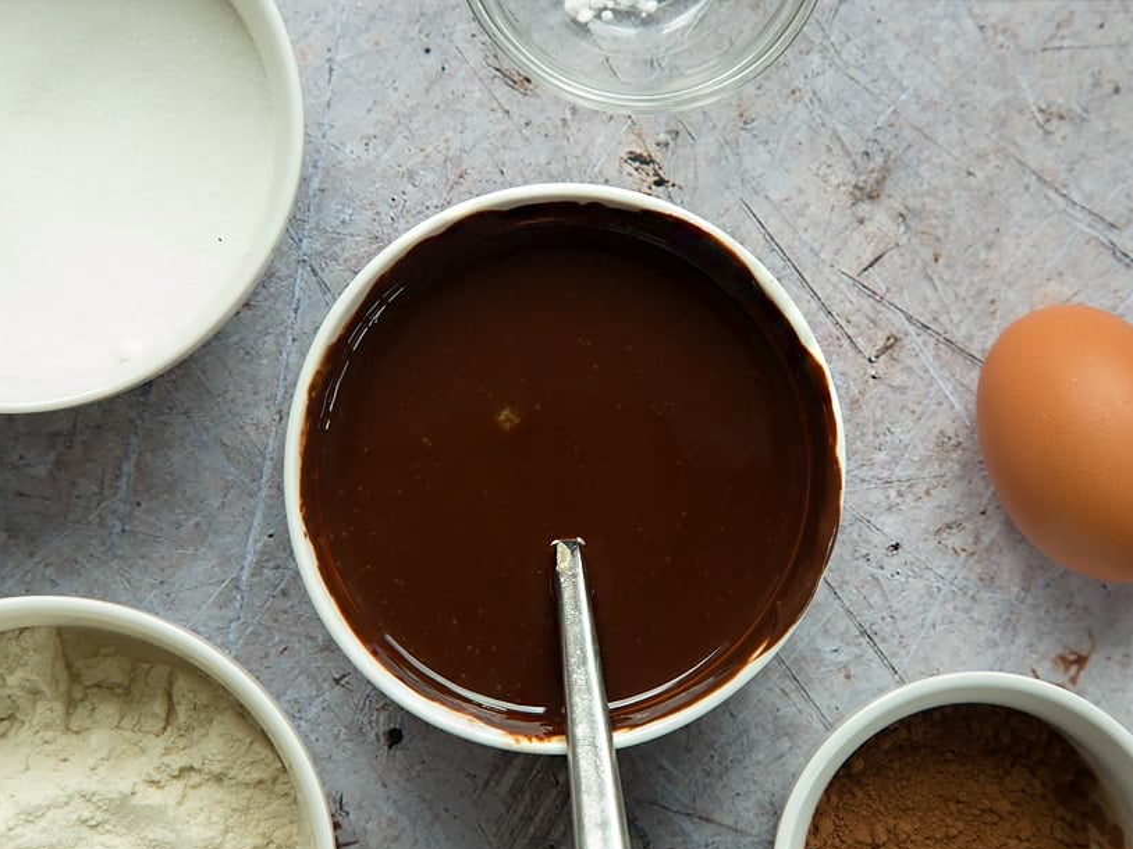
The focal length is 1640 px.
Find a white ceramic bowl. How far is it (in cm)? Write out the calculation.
Pixel: (297, 455)
Edge pixels: (430, 718), (601, 188)
Size in the image = sqrt((601 - 430)^2 + (718 - 188)^2) = 557 px
Physical size: about 10.6 cm
Distance = focal length * physical size / size in the image = 1640 * 10.6 / 557 = 31.2 cm
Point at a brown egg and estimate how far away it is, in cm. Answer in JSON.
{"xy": [1096, 444], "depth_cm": 31.3}
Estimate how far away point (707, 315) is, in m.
0.325
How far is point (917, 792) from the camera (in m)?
0.330
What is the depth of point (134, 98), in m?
0.321
